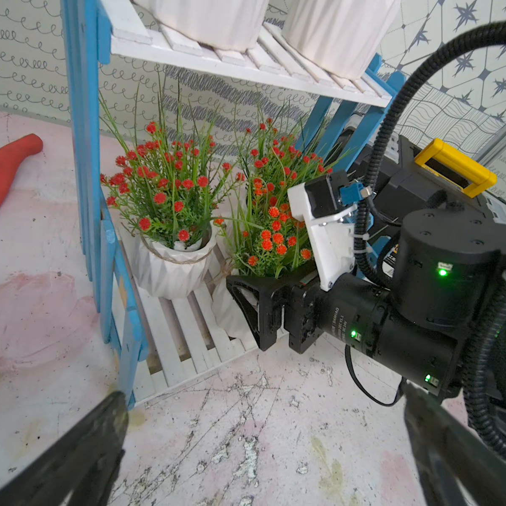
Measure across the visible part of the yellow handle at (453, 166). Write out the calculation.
Actual span ~ 12.6 cm
Opposite edges: (424, 148), (487, 188)
Apparent span = sqrt((487 - 424)**2 + (188 - 148)**2) = 75 px
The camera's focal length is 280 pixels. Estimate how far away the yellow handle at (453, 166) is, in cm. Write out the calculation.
Distance from the camera = focal length * actual span / apparent span = 280 * 12.6 / 75 = 47.0 cm
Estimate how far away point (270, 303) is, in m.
0.242
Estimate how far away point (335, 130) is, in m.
0.374
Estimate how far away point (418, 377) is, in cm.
19.6
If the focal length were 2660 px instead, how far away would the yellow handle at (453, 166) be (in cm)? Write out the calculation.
Distance from the camera = focal length * actual span / apparent span = 2660 * 12.6 / 75 = 446.9 cm
